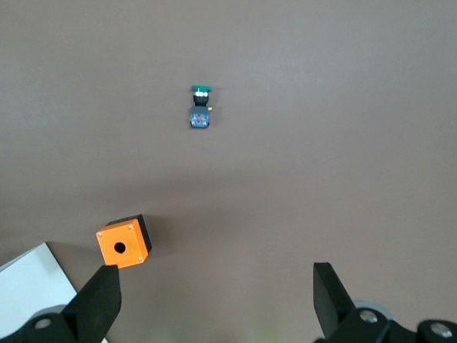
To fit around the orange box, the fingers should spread 3 inches.
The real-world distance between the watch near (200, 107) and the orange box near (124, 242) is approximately 11 inches.
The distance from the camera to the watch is 24 inches.
